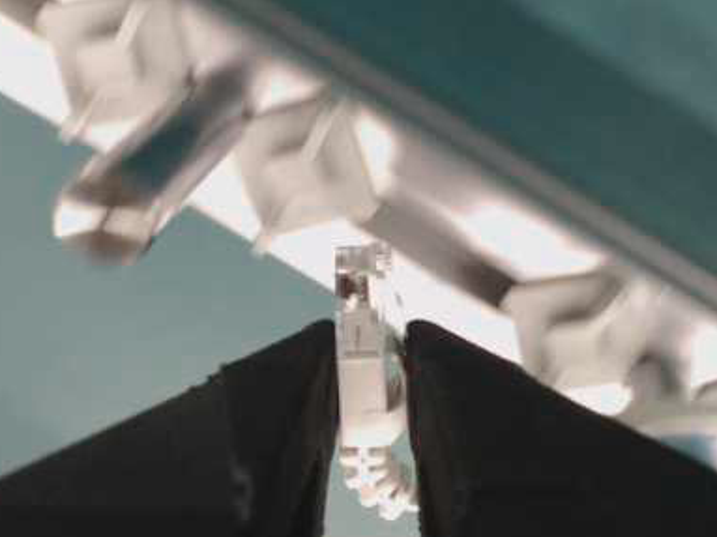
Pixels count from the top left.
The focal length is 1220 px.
Prompt: Camera-to-bright frame rail near (412, 219) range? In centimetres, please. Tell me briefly.
Response: Roughly 19.5 centimeters.

Prompt: Is distance camera to the pins near (307, 161) smaller than 8 centimeters?
Response: No.

Prompt: What's the 3D distance the spot at (85, 264) to the pins near (307, 161)? In centimetres, please. Tell me briefly.
Response: About 7.0 centimeters apart.

Prompt: From the camera's point of view, is the spot at (650, 266) more than 9.4 centimeters away?
Response: Yes.

